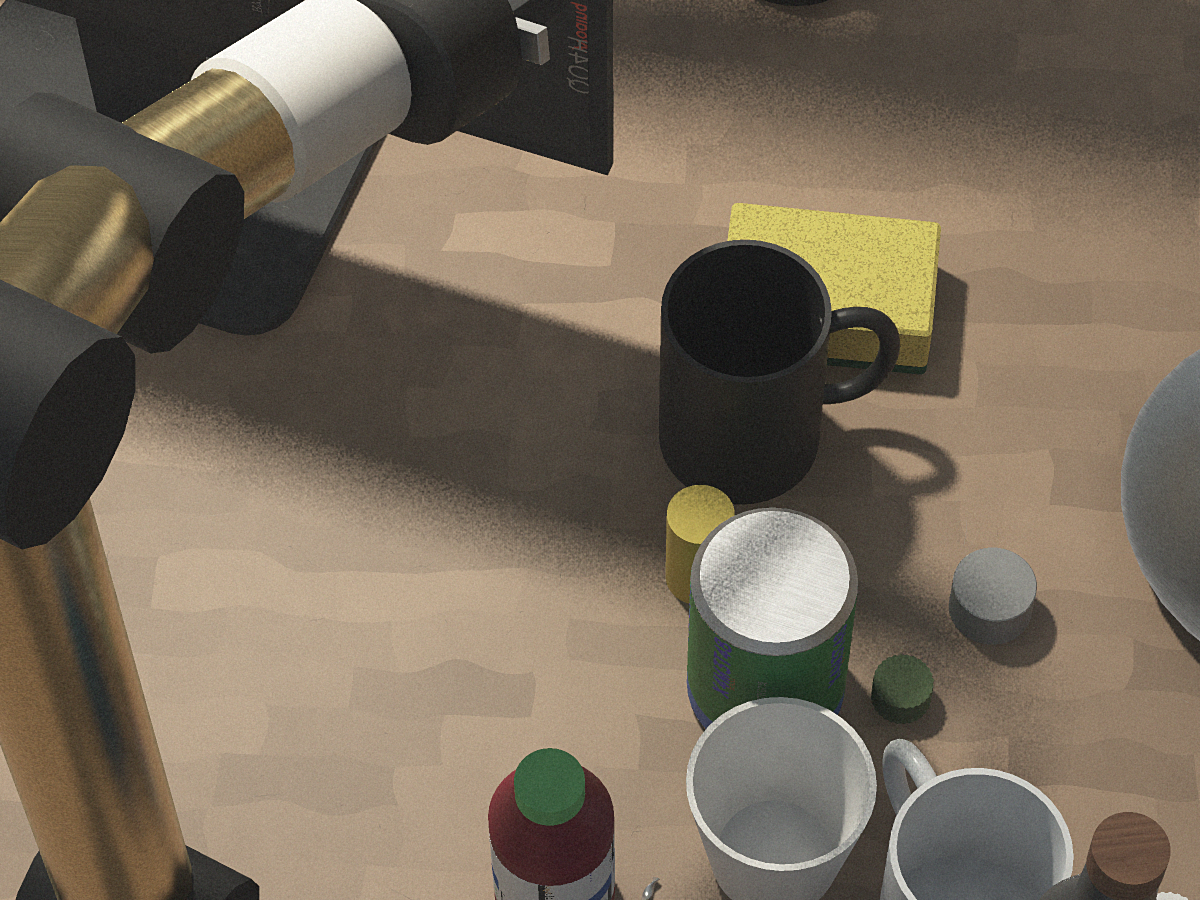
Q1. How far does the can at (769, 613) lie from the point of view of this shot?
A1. about 4.7 feet

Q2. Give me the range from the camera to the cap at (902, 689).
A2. about 5.0 feet

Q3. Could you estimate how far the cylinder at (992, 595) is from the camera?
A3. about 5.1 feet

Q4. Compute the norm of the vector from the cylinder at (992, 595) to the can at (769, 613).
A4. about 0.5 feet

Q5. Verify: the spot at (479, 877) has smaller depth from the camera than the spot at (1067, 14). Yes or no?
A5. yes

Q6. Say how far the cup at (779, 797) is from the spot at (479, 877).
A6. about 0.5 feet

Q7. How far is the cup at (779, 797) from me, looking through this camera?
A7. about 5.0 feet

